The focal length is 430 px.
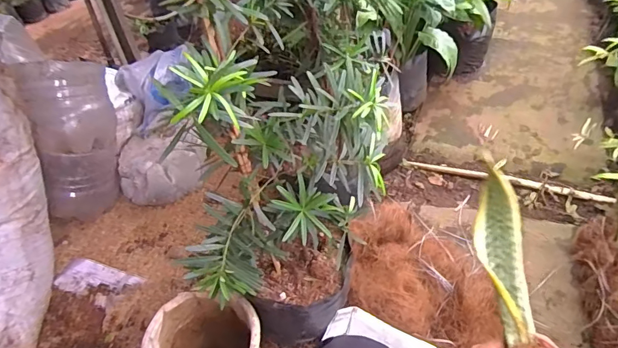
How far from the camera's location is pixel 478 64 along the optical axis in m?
1.578

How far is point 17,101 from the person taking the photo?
1.008 meters

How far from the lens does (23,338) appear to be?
949 mm

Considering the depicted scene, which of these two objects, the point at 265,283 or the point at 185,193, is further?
the point at 185,193

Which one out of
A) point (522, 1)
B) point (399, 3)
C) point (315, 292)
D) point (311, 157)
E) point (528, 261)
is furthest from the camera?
point (522, 1)

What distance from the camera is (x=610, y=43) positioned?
1.321 meters

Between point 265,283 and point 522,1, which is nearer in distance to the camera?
point 265,283

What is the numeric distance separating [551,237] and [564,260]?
0.076 metres

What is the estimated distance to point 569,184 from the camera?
122.2cm

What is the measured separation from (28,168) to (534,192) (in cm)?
131.0

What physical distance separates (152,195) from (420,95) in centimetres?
95.1

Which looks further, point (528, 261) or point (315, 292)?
point (528, 261)

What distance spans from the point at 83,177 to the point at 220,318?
0.627m

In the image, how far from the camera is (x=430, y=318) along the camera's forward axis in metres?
0.876

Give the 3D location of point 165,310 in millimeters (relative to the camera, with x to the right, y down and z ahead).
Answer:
(-299, 287, 885)

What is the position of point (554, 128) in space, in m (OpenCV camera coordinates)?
(0.762, -0.139, 1.354)

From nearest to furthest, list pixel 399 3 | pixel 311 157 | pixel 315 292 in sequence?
pixel 311 157 → pixel 315 292 → pixel 399 3

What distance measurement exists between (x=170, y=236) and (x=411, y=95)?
91.9 cm

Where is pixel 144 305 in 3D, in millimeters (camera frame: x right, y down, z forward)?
(-398, 321, 1026)

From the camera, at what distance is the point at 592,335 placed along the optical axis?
2.705ft

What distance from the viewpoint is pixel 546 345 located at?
0.419 metres

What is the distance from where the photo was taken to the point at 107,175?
1.277 m

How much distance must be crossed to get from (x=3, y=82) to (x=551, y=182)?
1419 mm
